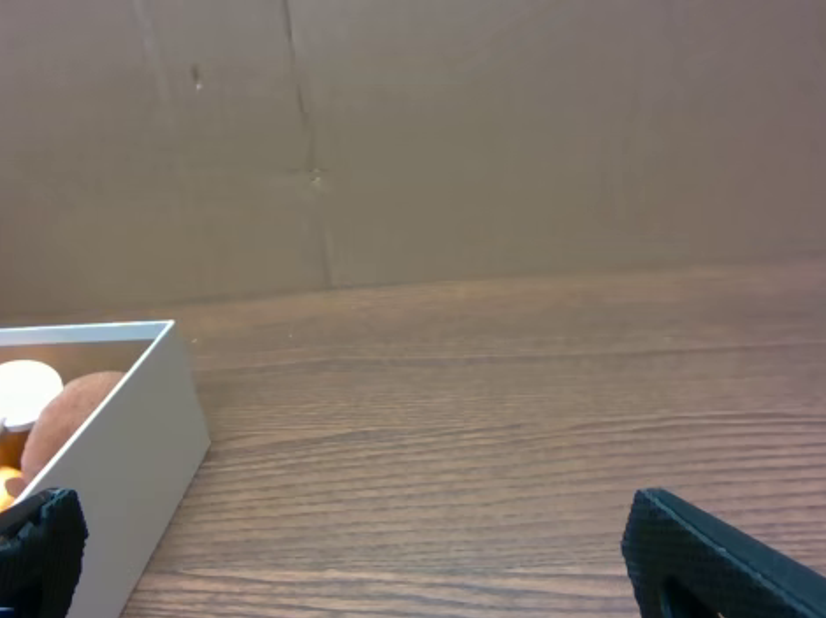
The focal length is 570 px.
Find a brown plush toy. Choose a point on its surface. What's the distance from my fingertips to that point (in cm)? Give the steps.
Where the fingertips would meet: pixel (345, 523), depth ≈ 9.5 cm
Brown plush toy: pixel (72, 406), depth ≈ 32.0 cm
Ahead = object depth − fingertip depth = 32.0 − 9.5 = 22.5 cm
Right of the fingertips ≈ -15.4 cm
Down from the fingertips ≈ 1.7 cm
Total distance = √(ahead² + right² + down²) = √(22.5² + (-15.4)² + 1.7²) = 27.3 cm
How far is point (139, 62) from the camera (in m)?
0.55
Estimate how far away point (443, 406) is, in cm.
42.4
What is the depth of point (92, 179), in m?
0.61
